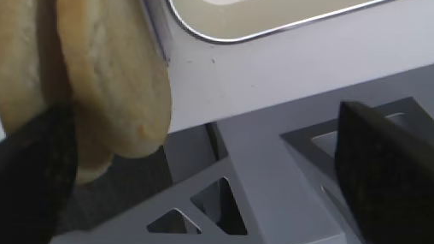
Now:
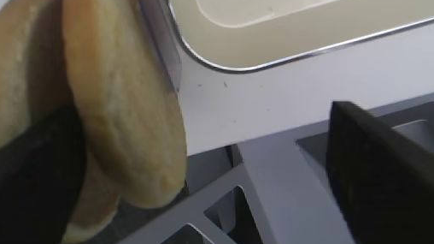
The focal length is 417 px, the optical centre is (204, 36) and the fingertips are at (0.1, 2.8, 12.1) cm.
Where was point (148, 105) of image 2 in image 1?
[133, 65]
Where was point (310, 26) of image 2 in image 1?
[292, 2]
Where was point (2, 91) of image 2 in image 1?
[14, 31]
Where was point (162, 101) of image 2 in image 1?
[149, 67]
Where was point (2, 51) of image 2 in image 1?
out of view
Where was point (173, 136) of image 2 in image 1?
[157, 100]
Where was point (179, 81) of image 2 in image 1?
[170, 56]
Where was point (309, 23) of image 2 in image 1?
[291, 0]
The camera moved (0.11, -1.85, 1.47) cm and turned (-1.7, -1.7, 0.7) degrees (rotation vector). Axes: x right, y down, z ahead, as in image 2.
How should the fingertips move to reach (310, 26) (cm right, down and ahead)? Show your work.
Same point in image 1: (292, 2)
Lens distortion: small
Without the rotation = (292, 2) rotated by (1.7, 1.7, -0.7) degrees = (305, -12)
Shift in y = -12 - 26 = -38 px
Pixels from centre = -12 - 36 = -48 px
Depth = (focal length · move down - pixels from centre · move ahead) / shift = (417 · (-1.85) - (-48) · 1.47) / (-38) = (-771.45 - (-70.56)) / (-38) = -700.89 / (-38) = 18.4 cm
Right of the camera = (x - centre x) · depth / focal length = (310 - 204) · 18.4 / 417 = 4.7 cm
Down from the camera = (y - centre y) · depth / focal length = (26 - 36) · 18.4 / 417 = -0.4 cm
Offset = (right, down, depth) - fingertips = (4.7, -0.4, 18.4) - (0.1, 2.8, 12.1) = (4.6, -3.2, 6.3) cm
Between the fingers? no
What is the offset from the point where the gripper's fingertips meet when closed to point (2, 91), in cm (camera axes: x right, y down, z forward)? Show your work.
Same point in image 1: (14, 31)
Lens distortion: small
Without the rotation = (14, 31) rotated by (1.7, 1.7, -0.7) degrees = (28, 21)
Shift in y = 21 - 91 = -70 px
Pixels from centre = 21 - 36 = -15 px
Depth = (focal length · move down - pixels from centre · move ahead) / shift = (417 · (-1.85) - (-15) · 1.47) / (-70) = (-771.45 - (-22.05)) / (-70) = -749.4 / (-70) = 10.7 cm
Right of the camera = (x - centre x) · depth / focal length = (2 - 204) · 10.7 / 417 = -5.2 cm
Down from the camera = (y - centre y) · depth / focal length = (91 - 36) · 10.7 / 417 = 1.4 cm
Offset = (right, down, depth) - fingertips = (-5.2, 1.4, 10.7) - (0.1, 2.8, 12.1) = (-5.3, -1.4, -1.4) cm
Between the fingers? no
